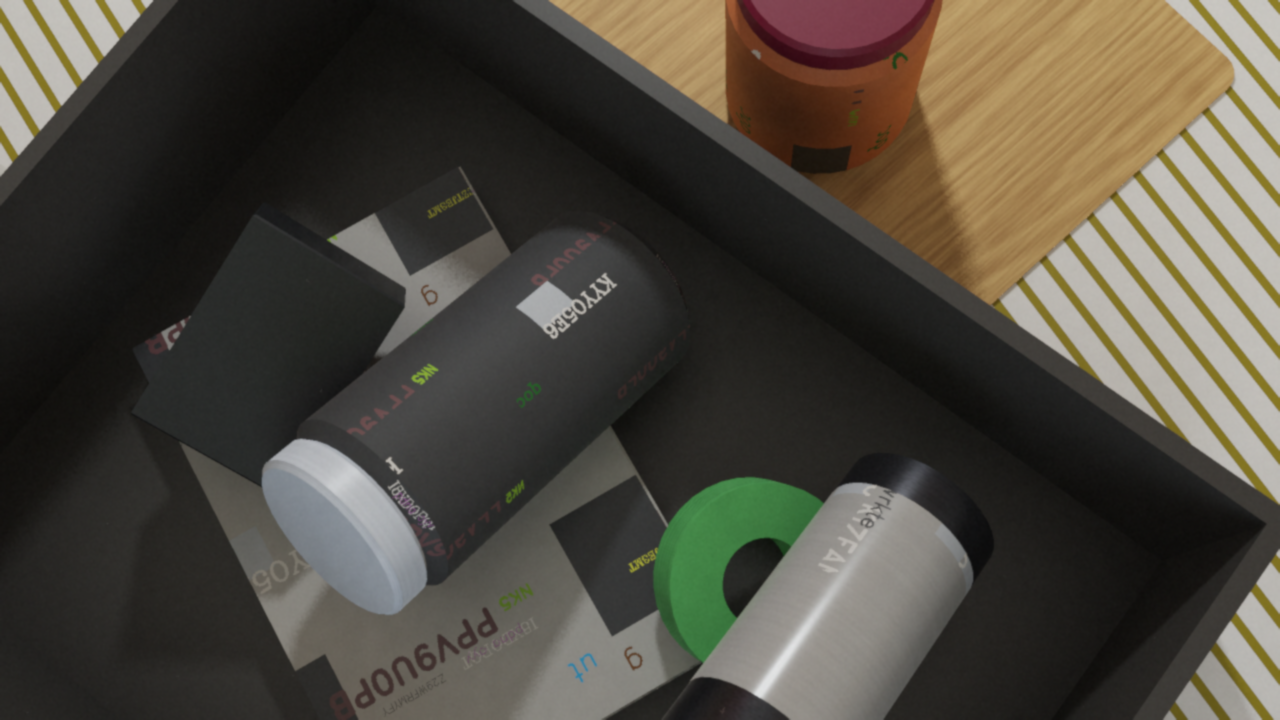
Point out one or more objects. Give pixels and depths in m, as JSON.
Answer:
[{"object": "box", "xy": [269, 344], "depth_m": 0.543}]

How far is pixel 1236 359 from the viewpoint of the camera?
60.5 cm

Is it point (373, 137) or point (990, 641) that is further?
point (373, 137)

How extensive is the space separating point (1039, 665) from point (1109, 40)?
0.254m

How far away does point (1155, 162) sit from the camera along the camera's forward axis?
624 mm

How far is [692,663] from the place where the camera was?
0.564 m

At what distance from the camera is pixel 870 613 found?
0.487 meters

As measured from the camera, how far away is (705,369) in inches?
24.03

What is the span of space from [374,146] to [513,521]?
17.1cm

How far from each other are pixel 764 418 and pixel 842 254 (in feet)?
0.339

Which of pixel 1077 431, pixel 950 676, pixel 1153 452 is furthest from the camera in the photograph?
pixel 950 676

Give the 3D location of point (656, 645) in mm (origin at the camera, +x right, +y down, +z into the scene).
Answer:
(6, 104, 567)

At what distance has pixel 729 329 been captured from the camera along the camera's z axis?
61.3 centimetres

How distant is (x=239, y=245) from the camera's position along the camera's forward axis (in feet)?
1.751

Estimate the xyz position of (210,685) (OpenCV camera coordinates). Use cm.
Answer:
(-16.4, 12.4, 59.4)

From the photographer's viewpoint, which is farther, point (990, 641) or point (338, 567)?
point (990, 641)

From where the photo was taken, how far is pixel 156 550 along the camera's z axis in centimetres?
60.6

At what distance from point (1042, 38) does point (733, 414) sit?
0.202m
